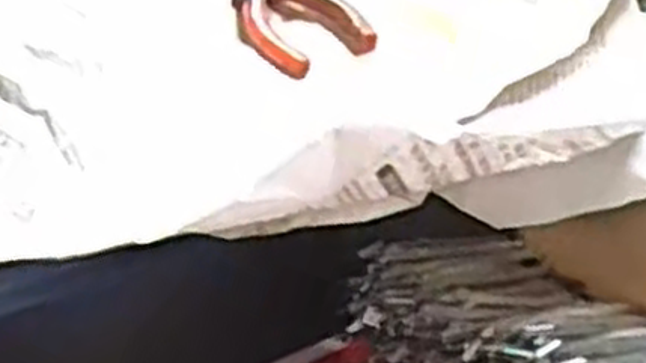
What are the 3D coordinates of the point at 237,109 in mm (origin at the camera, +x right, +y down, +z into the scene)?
(-39, -33, 504)

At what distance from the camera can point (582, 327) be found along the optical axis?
0.458 m

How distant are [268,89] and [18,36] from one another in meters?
0.116

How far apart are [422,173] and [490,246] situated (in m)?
0.130

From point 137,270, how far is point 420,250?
131 millimetres

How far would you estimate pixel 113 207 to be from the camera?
0.441m

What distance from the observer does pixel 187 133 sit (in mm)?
487

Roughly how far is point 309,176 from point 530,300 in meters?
0.135

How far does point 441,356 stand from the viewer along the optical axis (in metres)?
0.461

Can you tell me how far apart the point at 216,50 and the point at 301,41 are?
0.142ft

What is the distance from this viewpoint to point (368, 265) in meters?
0.505

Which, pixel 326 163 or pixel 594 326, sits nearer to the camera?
pixel 326 163

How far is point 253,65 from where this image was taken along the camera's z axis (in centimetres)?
53.1

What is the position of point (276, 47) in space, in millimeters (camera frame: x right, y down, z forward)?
(-23, -65, 537)

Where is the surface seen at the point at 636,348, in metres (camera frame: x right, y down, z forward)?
(0.127, 0.068, 0.457)

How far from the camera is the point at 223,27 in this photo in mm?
553

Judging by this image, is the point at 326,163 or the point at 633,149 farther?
the point at 633,149

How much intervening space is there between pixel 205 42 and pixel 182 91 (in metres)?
0.042

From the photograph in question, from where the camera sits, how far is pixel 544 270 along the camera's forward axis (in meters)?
0.543

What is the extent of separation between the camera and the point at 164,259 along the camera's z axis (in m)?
0.459
